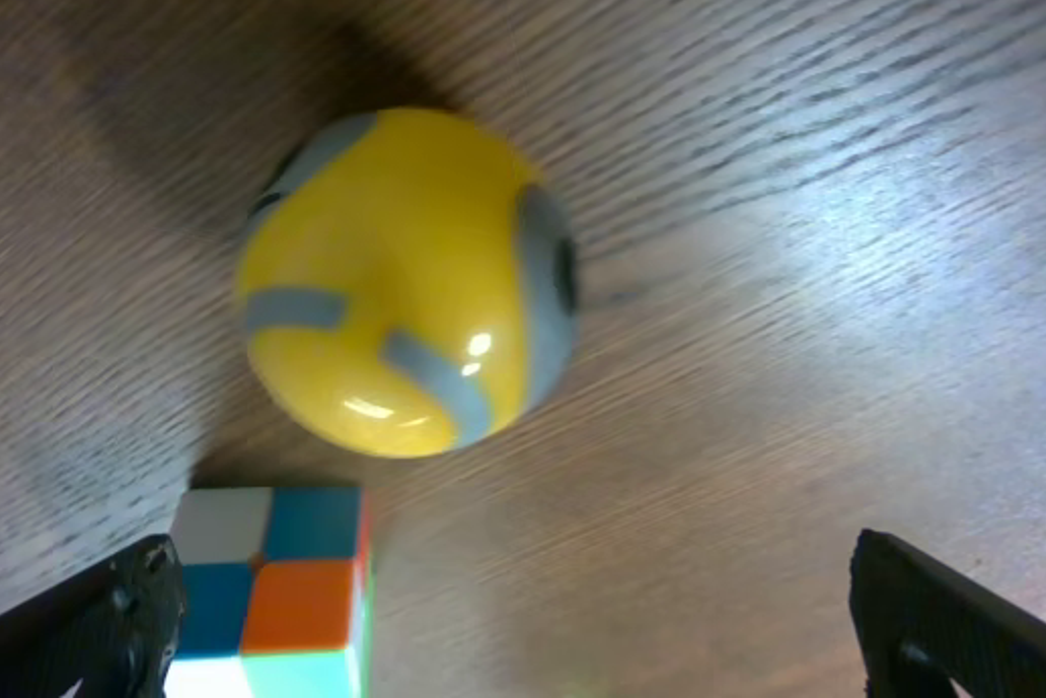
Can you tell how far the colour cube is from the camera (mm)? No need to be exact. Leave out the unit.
172
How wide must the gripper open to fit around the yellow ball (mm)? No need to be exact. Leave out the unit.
50
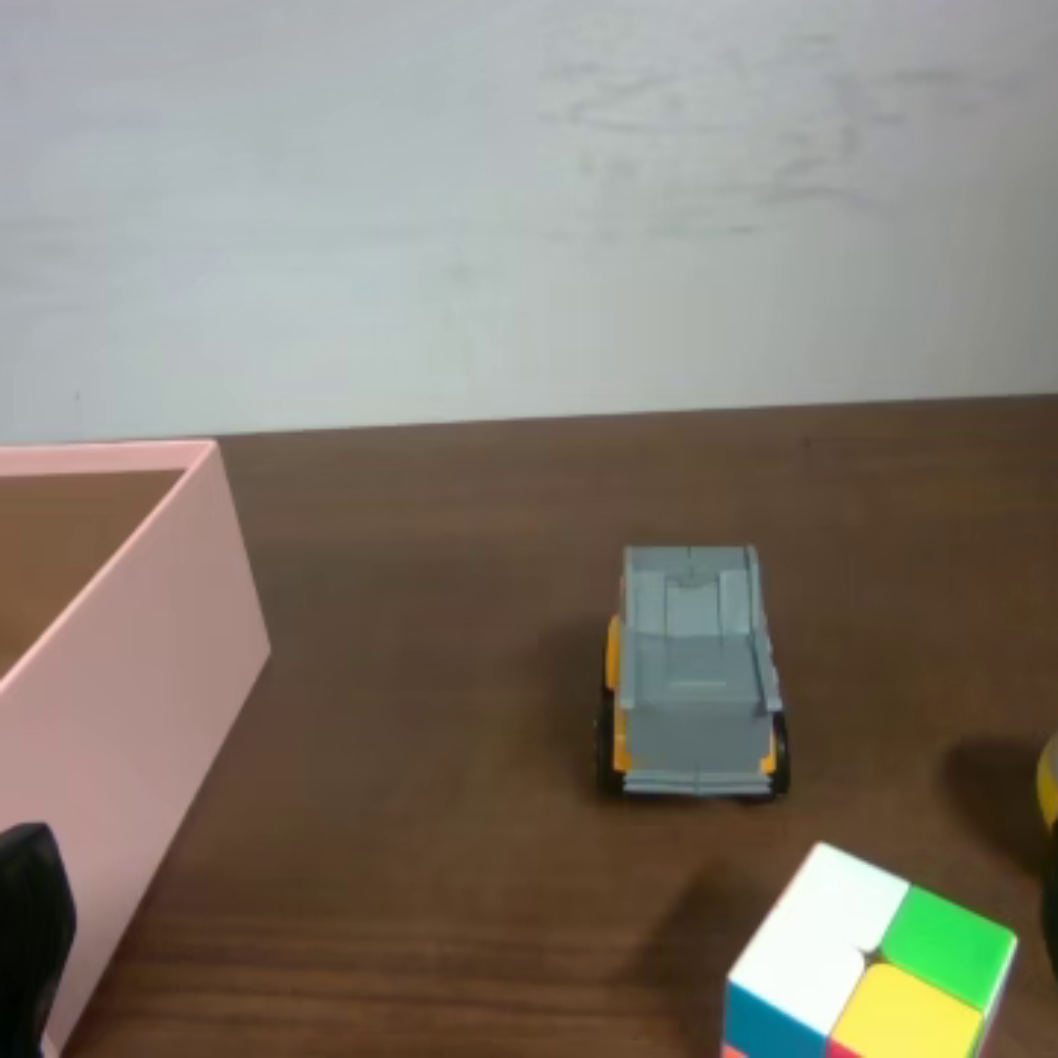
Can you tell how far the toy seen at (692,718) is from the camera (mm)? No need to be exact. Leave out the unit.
286
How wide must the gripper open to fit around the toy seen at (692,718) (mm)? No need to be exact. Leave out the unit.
51
